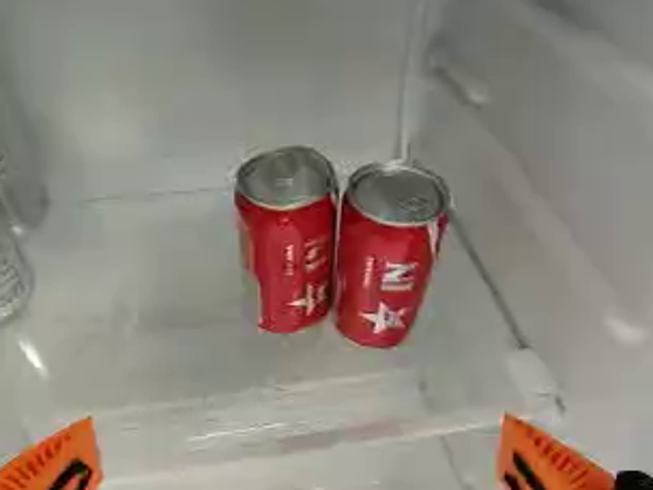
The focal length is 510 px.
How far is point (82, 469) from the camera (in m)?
0.173
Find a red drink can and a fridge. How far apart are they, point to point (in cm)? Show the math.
Red drink can: pixel (394, 213), depth ≈ 26.1 cm
Fridge: pixel (651, 18), depth ≈ 20.3 cm
Offset across the image ≈ 11.5 cm
Depth offset = 26.1 - 20.3 = 5.8 cm
Distance = √(offset across the image² + depth offset²) = √(11.5² + 5.8²) = 12.9 cm
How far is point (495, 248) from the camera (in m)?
0.348
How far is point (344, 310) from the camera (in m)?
0.313
